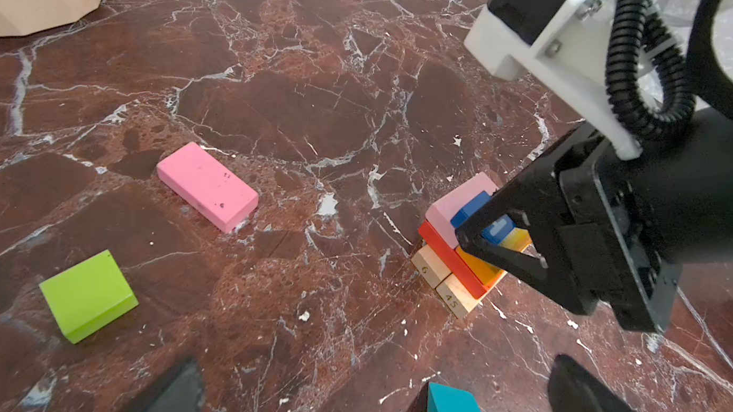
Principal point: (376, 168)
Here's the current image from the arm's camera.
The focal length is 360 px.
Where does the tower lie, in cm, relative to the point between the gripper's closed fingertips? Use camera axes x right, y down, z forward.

(5.4, 0.5, 14.8)

